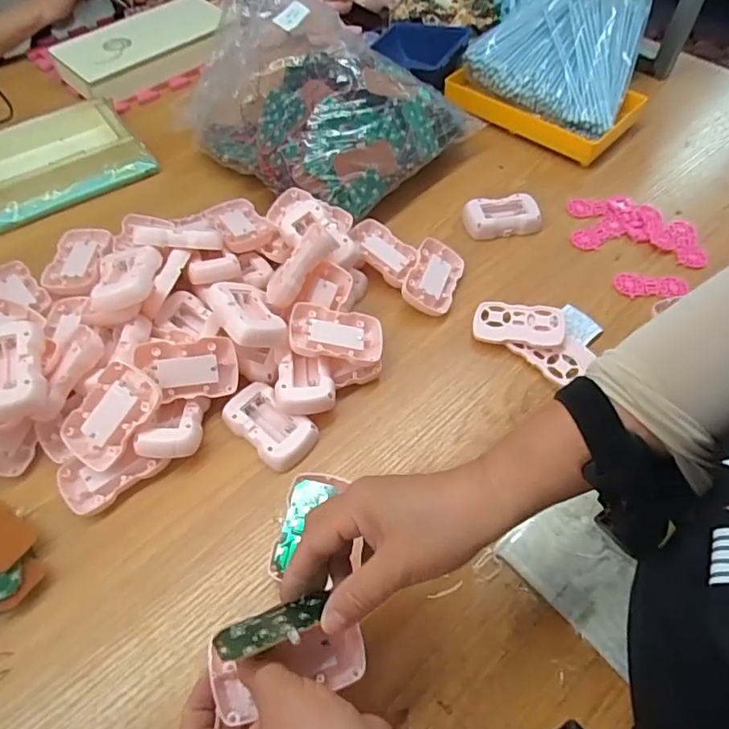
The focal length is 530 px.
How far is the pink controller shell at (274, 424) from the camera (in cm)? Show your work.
Endpoints: (237, 393), (304, 457)
Actual span ~ 8.6 cm
Span in the image = sqrt((304 - 237)**2 + (457 - 393)**2) = 93 px
Depth = focal length * actual span / span in the image = 530 * 8.6 / 93 = 49.0 cm
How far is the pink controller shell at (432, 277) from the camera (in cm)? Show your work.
Endpoints: (448, 246), (417, 310)
Actual span ~ 8.0 cm
Span in the image = sqrt((448 - 417)**2 + (310 - 246)**2) = 71 px
Depth = focal length * actual span / span in the image = 530 * 8.0 / 71 = 59.7 cm
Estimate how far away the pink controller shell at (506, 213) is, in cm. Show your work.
Endpoints: (463, 221), (540, 211)
Actual span ~ 9.7 cm
Span in the image = sqrt((540 - 463)**2 + (221 - 211)**2) = 78 px
Depth = focal length * actual span / span in the image = 530 * 9.7 / 78 = 65.9 cm
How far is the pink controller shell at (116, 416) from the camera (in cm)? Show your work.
Endpoints: (143, 371), (77, 458)
Actual span ~ 9.5 cm
Span in the image = sqrt((143 - 77)**2 + (458 - 371)**2) = 109 px
Depth = focal length * actual span / span in the image = 530 * 9.5 / 109 = 46.2 cm
